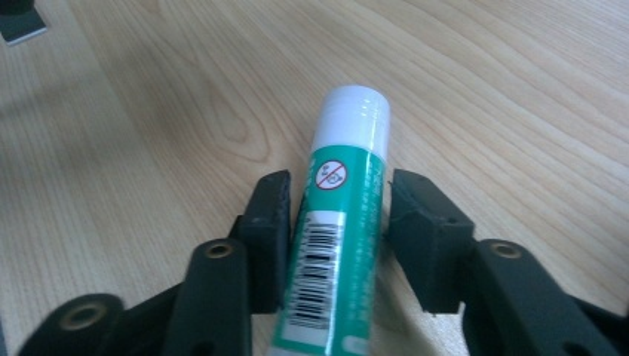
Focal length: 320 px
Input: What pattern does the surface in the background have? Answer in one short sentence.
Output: It has a light wood-grain pattern.
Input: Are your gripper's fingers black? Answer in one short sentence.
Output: Yes, my gripper's fingers are black.
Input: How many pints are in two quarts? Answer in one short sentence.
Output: There are four pints in two quarts.
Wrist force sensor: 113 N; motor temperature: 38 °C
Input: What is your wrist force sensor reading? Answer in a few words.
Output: 113 N
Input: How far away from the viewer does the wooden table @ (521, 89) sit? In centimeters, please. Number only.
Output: 13.8
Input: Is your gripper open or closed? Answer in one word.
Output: Closed
